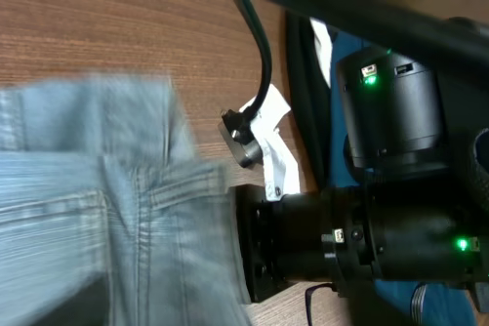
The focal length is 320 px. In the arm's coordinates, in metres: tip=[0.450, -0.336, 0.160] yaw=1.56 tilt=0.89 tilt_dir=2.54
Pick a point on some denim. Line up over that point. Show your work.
Denim: pixel (72, 194)
Spot straight below the gripper: (97, 268)
Gap right in the image ~ -0.024 m
Gap up in the image ~ 0.051 m
Image right, in the arm's axes = (cos(yaw), sin(yaw)) = (cos(1.56), sin(1.56)) = (0.011, 1.000)
Image up, in the arm's axes = (-sin(yaw), cos(yaw)) = (-1.000, 0.011)
Move = gap right * image right + gap up * image up = -0.024 * (0.011, 1.000) + 0.051 * (-1.000, 0.011) = (-0.051, -0.023) m
Goal = tip + move = (0.450, -0.336) + (-0.051, -0.023) = (0.399, -0.359) m
Length of the move = sqrt((-0.051)**2 + (-0.023)**2) = 0.056 m
Lined up to begin with (within 0.02 m)? 0.056 >= 0.02, so no
